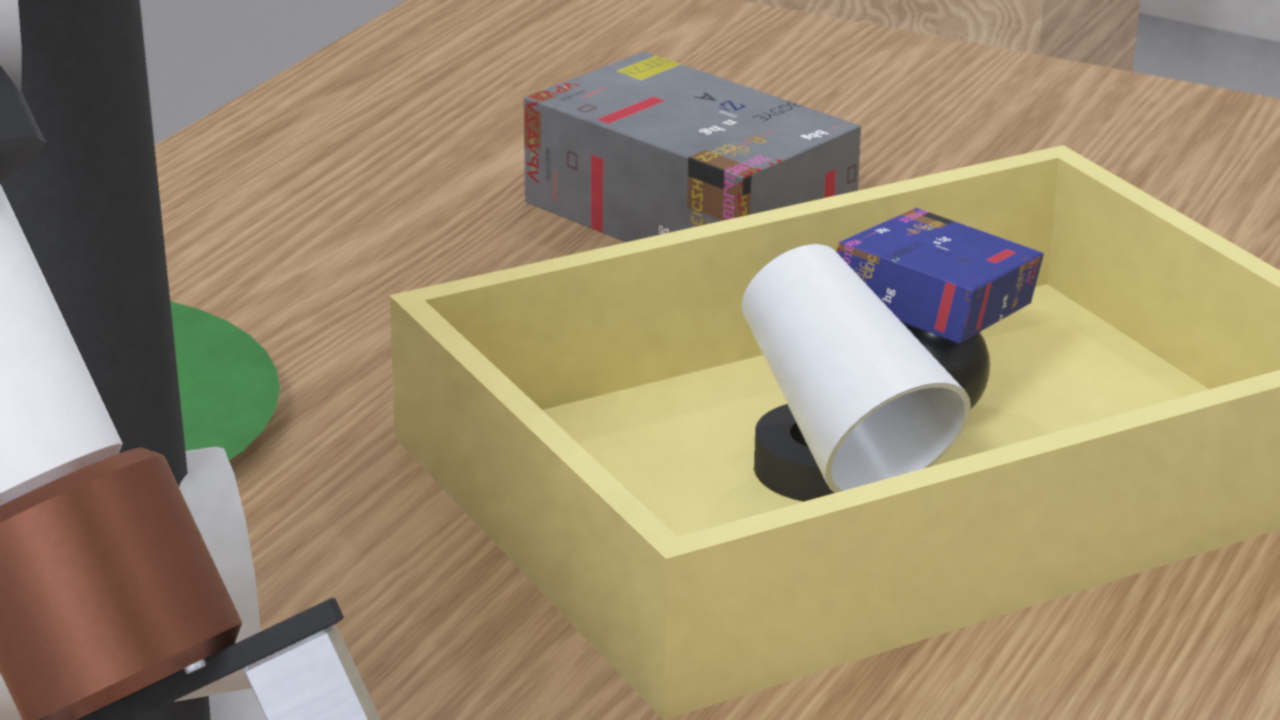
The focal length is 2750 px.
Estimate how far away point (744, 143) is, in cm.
145.1
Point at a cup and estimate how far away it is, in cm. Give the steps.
Pixel: (851, 371)
Edge pixels: (784, 395), (911, 333)
Size in pixels = sqrt((911 - 784)**2 + (395 - 333)**2) = 141 px
Real size ~ 6.2 cm
Depth = focal length * real size / size in pixels = 2750 * 6.2 / 141 = 120.9 cm
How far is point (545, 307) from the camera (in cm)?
129.2
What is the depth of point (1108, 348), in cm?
137.8
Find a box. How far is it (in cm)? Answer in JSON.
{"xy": [943, 273], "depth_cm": 125.2}
